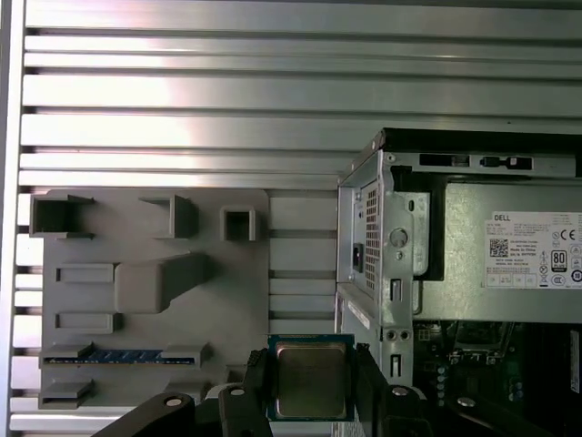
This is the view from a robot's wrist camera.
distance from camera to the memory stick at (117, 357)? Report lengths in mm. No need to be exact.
The camera is 327mm from the memory stick at (117, 357).
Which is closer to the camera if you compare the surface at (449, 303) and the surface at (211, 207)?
The nearer one is the surface at (449, 303).
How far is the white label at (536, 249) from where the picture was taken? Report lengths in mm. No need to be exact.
Somewhere near 198mm.
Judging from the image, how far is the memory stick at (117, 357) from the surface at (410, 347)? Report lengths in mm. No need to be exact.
Straight line: 271mm.
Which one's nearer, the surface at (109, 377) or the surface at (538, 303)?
The surface at (538, 303) is nearer.
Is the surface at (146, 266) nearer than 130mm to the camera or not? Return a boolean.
False
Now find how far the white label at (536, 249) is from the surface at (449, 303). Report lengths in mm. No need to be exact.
I get 58mm.
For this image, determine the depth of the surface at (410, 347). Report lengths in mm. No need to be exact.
Approximately 181mm.
